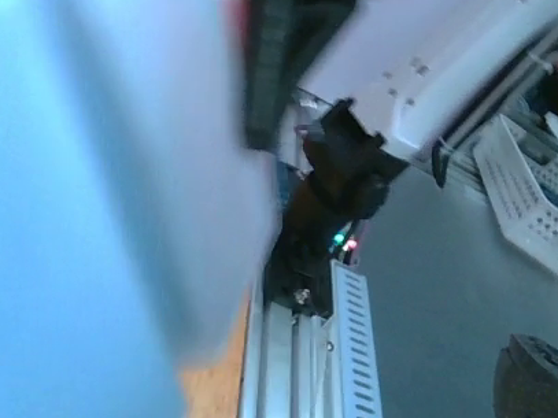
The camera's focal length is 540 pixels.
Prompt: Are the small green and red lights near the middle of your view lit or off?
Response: The small green and red lights are lit.

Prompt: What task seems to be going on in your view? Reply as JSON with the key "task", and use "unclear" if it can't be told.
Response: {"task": "unclear"}

Prompt: Determine whether the spot at pixel (11, 207) is located at a distance greater than 40mm from the camera.
Response: Yes.

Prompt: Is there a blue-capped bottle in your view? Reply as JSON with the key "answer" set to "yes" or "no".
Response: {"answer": "no"}

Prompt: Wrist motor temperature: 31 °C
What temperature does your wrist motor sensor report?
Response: 31 °C

